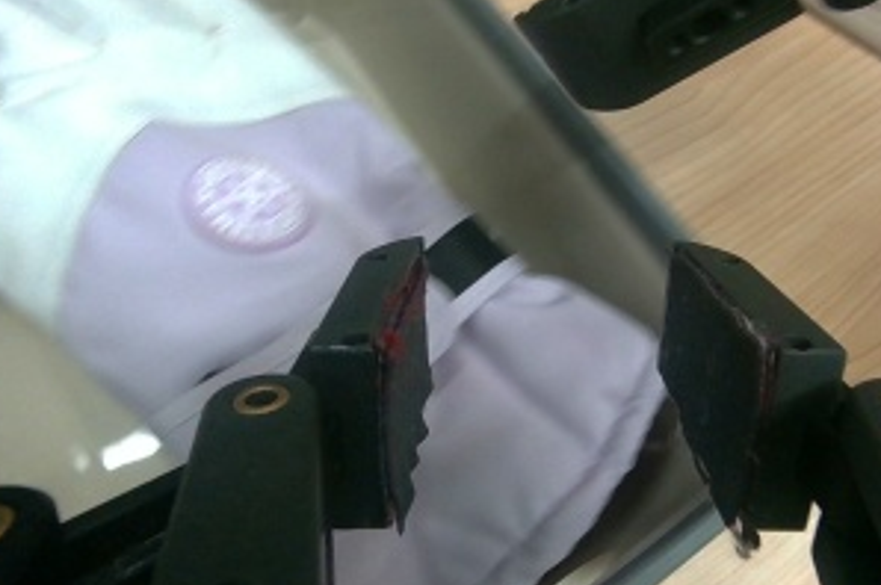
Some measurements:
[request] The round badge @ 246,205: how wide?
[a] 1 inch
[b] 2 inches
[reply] [a]
